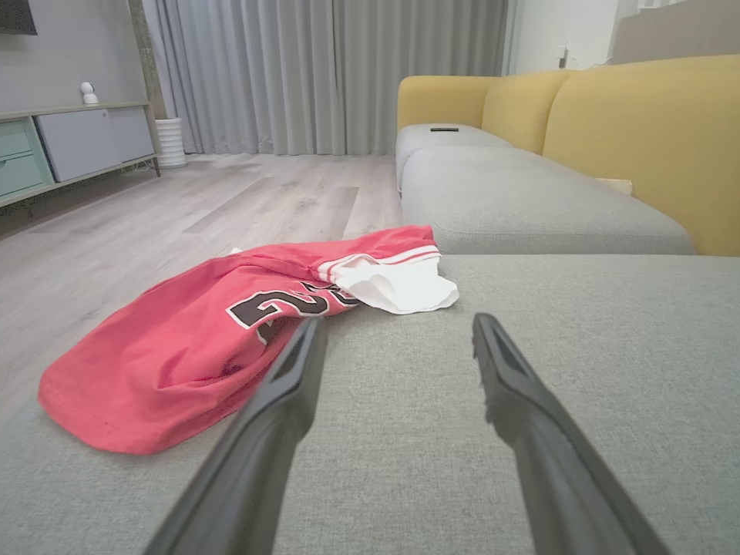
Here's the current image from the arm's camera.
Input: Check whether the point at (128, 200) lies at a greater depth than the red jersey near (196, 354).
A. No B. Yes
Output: B. Yes
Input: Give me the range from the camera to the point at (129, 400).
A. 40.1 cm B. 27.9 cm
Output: B. 27.9 cm
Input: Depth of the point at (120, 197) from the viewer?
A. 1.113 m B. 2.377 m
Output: B. 2.377 m
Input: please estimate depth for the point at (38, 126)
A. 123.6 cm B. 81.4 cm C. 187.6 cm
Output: C. 187.6 cm
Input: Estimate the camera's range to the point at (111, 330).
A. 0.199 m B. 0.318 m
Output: B. 0.318 m
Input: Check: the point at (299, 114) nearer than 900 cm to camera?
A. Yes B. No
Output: A. Yes
